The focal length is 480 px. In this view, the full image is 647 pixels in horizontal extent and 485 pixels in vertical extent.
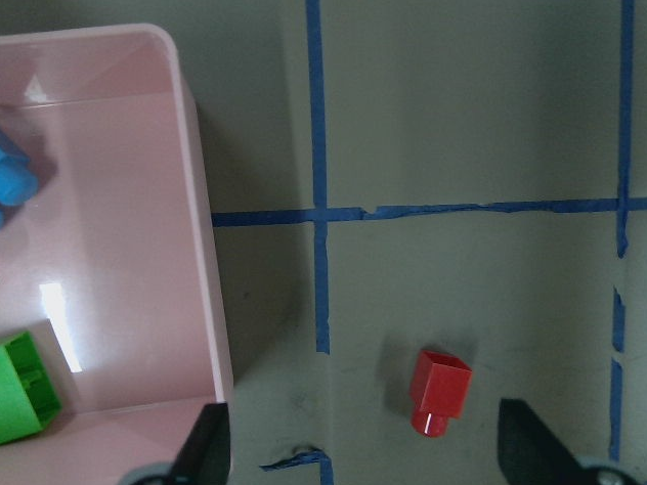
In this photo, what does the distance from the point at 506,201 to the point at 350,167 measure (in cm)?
12.2

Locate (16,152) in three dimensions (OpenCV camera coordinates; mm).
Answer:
(-199, -58, 309)

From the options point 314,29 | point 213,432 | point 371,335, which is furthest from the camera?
point 371,335

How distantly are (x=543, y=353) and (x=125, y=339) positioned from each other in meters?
0.318

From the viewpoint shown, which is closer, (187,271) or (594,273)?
(187,271)

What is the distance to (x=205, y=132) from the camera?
0.335m

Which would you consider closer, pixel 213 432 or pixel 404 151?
pixel 213 432

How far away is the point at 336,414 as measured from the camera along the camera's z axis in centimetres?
36.5

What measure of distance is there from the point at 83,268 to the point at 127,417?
0.359 feet

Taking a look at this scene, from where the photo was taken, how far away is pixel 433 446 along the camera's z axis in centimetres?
37.5

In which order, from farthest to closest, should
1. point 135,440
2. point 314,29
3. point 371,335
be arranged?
point 371,335 → point 314,29 → point 135,440

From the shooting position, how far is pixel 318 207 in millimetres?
348

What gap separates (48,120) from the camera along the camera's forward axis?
1.058 feet

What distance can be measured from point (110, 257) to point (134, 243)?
0.020m

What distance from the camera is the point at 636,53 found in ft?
1.173

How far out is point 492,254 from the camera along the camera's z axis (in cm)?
36.3

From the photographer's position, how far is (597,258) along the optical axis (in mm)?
371

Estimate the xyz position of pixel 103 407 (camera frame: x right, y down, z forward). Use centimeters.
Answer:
(-15.9, 12.0, 34.5)

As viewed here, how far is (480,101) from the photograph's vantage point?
1.150ft

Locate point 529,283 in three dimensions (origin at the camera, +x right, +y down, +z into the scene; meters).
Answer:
(0.160, 0.032, 0.368)

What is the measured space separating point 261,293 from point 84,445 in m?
0.149

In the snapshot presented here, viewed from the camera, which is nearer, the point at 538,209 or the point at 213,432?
the point at 213,432

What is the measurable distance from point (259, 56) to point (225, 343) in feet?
0.653
